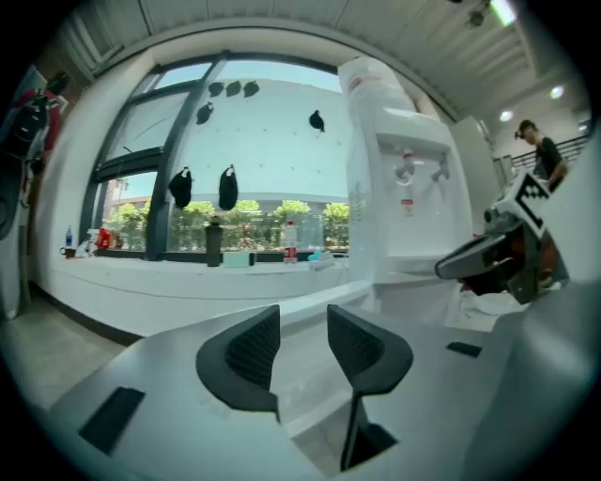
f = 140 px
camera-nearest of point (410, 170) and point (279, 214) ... point (410, 170)
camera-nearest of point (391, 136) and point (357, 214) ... point (391, 136)
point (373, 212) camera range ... 0.274m
